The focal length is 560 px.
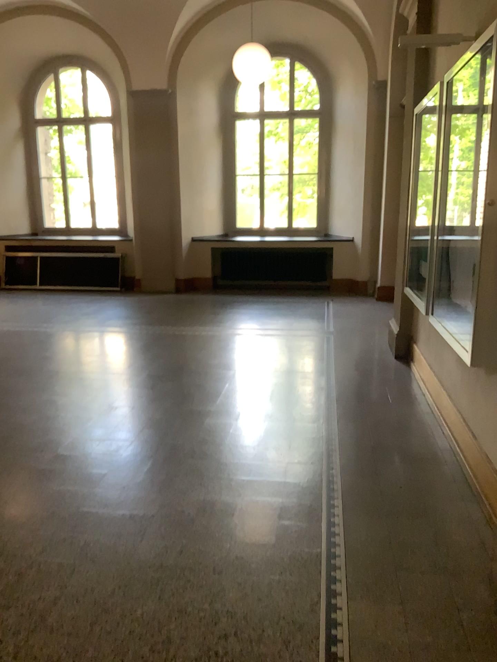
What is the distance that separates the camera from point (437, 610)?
2.03 meters

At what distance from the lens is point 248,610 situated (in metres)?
2.01

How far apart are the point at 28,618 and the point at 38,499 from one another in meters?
0.85

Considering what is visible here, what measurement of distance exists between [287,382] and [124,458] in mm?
1662

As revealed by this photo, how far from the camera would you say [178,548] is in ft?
7.88

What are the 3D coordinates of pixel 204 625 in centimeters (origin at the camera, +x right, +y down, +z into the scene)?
(-15, 105, 193)

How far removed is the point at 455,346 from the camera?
286 centimetres

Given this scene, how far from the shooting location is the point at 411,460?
3168 millimetres

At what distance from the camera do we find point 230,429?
3633 millimetres

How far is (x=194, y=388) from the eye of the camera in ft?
14.5

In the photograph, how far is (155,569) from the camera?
7.43ft

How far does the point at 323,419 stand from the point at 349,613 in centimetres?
184

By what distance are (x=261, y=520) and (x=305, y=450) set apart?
2.61ft

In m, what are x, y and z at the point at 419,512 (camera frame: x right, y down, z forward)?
(0.82, 0.90, 2.65)

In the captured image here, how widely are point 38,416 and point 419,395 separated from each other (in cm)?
280

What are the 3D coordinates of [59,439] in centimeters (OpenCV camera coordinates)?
(-119, 73, 351)

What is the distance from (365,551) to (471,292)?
1.50 meters

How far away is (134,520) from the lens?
2627 millimetres
